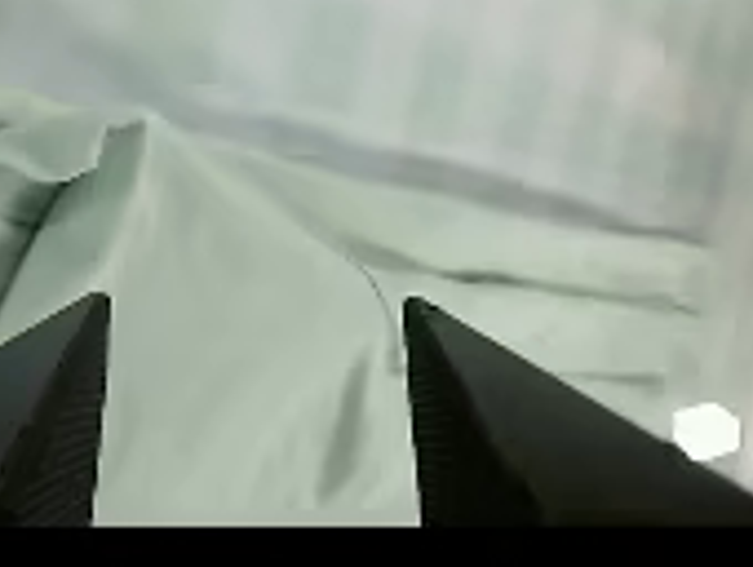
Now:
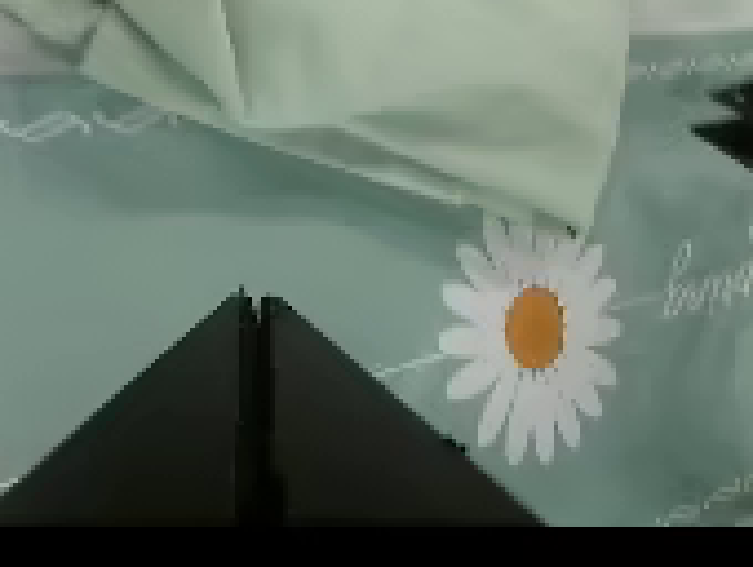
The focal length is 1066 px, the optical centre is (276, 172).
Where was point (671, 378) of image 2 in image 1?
out of view
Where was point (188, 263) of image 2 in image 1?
out of view
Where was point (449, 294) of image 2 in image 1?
out of view
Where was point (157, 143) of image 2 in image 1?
out of view
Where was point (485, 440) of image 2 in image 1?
out of view
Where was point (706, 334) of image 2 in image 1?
out of view
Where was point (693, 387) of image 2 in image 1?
out of view
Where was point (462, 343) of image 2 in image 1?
out of view
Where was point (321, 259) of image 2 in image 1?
out of view
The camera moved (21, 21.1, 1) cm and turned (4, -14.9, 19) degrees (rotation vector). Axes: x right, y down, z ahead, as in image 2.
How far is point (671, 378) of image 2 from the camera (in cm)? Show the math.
In image 1: out of view, so can't triangulate
Depth ≈ 52.6 cm
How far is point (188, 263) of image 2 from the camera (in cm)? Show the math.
In image 1: out of view, so can't triangulate
Depth ≈ 38.0 cm
